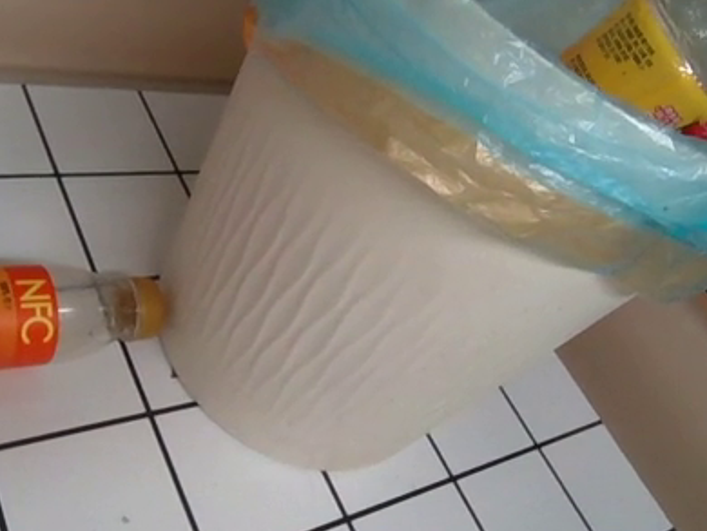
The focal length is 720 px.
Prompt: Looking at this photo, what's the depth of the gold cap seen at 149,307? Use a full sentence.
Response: The range from the camera to the gold cap seen at 149,307 is 42.3 centimeters.

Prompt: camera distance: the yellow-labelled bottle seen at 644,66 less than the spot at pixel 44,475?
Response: yes

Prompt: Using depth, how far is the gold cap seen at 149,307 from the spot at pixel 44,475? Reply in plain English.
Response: Straight-line distance, the gold cap seen at 149,307 to the spot at pixel 44,475: 11.4 centimeters.

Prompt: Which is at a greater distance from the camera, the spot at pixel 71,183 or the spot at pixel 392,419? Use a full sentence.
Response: Between the spot at pixel 71,183 and the spot at pixel 392,419, the greater distance from the camera belongs to the spot at pixel 71,183.

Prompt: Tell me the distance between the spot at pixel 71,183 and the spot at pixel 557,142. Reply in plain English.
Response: Straight-line distance, the spot at pixel 71,183 to the spot at pixel 557,142: 37.6 centimeters.

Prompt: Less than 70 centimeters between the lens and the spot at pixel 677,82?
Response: yes

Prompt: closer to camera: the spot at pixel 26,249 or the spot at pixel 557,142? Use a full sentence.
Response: Between the spot at pixel 26,249 and the spot at pixel 557,142, the one more in the foreground is the spot at pixel 557,142.

